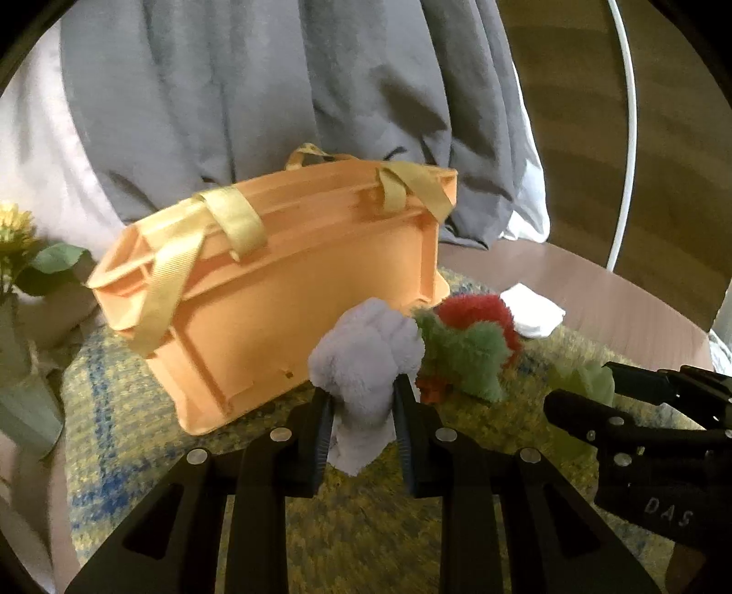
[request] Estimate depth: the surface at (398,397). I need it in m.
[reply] 0.097 metres
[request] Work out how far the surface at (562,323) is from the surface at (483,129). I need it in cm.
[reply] 29.4 centimetres
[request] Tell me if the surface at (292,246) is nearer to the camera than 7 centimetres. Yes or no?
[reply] No
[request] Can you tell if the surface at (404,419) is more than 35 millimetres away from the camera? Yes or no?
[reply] Yes
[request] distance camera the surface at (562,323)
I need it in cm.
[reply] 26.0 centimetres
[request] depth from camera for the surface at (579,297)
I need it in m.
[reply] 0.298 metres
